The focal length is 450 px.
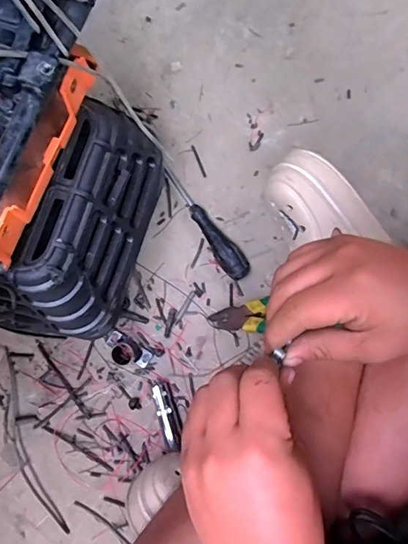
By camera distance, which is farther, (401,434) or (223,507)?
(401,434)

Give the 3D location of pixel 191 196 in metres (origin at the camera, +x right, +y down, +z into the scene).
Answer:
(-0.019, -0.104, 0.611)

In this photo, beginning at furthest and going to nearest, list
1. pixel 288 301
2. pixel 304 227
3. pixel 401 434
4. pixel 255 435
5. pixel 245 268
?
pixel 245 268, pixel 304 227, pixel 401 434, pixel 288 301, pixel 255 435

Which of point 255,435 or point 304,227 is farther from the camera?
point 304,227

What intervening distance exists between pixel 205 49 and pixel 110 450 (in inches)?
22.47

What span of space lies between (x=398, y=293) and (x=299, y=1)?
0.566 meters

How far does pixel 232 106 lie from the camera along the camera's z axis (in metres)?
0.636

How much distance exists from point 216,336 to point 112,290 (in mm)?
167

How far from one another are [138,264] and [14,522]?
1.171 feet

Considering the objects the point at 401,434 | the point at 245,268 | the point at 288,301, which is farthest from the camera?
the point at 245,268

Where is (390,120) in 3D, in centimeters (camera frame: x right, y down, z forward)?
(25.9, -21.3, 64.3)

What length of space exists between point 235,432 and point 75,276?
229 millimetres

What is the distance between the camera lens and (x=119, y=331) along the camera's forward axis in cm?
58.4

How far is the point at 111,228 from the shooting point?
0.450m

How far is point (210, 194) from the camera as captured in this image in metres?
0.613

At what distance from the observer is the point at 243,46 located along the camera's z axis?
65.0cm

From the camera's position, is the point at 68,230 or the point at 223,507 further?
the point at 68,230

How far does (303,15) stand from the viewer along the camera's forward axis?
25.89 inches

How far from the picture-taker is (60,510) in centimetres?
54.9

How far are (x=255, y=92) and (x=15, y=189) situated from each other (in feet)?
1.289

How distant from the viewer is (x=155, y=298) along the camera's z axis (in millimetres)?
592

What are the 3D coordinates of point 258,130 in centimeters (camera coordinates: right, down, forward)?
(7.4, -20.0, 63.0)

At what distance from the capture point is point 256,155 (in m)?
0.625
